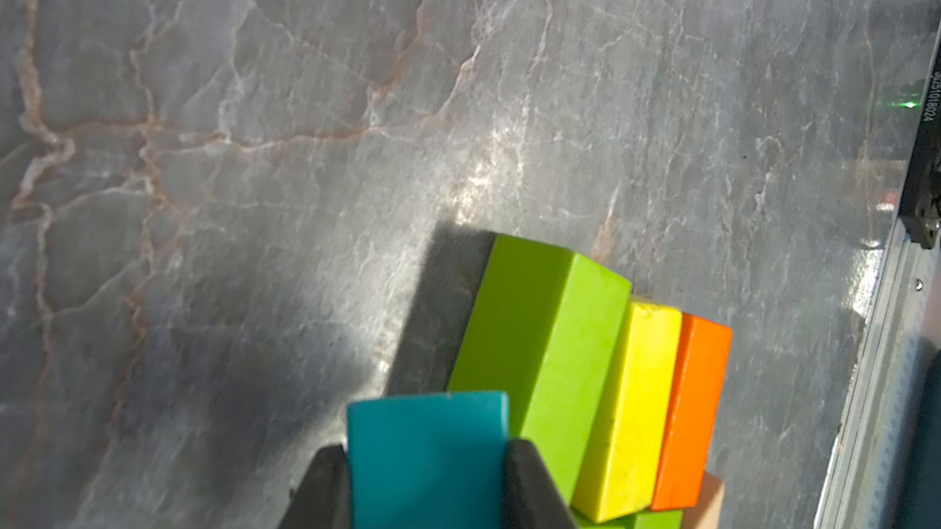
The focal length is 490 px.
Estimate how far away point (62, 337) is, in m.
0.093
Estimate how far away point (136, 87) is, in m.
0.097
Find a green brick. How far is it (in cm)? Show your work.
Position in the image: (548, 307)
Edge pixels: (462, 344), (603, 385)
Apparent size = √((603 − 462)² + (385 − 344)²) = 147 px
Real size ≈ 3.9 cm
Distance = focal length × real size / apparent size = 490 × 3.9 / 147 = 13.0 cm
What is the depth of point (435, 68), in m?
0.134
